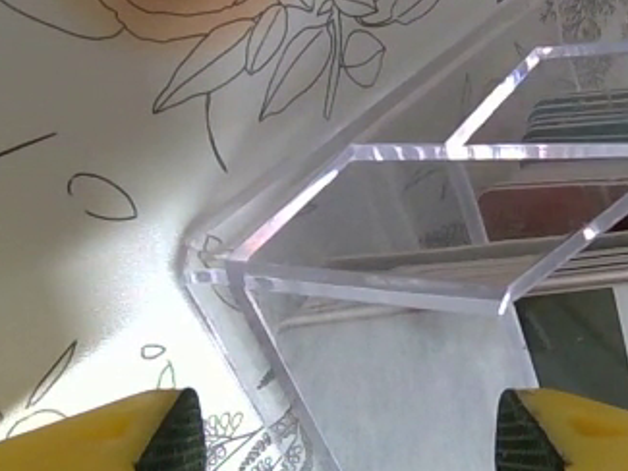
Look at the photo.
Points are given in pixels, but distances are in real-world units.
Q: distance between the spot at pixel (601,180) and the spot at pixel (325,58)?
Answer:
4.6 centimetres
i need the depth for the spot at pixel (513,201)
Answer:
10.1 centimetres
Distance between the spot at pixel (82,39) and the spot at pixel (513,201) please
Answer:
6.0 centimetres
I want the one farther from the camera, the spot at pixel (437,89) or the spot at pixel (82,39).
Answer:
the spot at pixel (437,89)
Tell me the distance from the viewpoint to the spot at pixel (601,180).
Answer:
9.6 centimetres
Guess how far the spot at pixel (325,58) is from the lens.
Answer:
11.7 centimetres
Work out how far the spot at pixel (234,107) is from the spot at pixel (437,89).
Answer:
3.8 centimetres
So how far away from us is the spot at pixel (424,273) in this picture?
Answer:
9.6 centimetres
